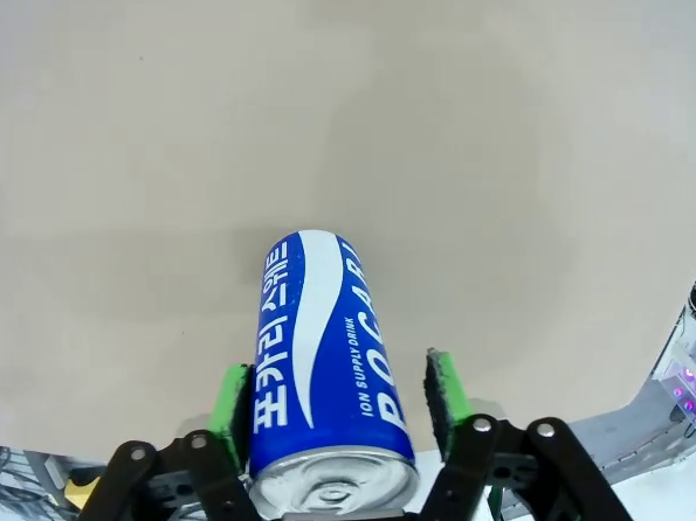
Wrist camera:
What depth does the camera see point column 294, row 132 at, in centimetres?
18.5 cm

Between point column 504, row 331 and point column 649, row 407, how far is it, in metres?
2.591 m

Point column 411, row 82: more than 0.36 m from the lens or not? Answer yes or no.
No

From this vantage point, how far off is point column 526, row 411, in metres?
0.312 m

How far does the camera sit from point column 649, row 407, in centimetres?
197.9 cm

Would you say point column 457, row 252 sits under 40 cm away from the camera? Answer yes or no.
Yes

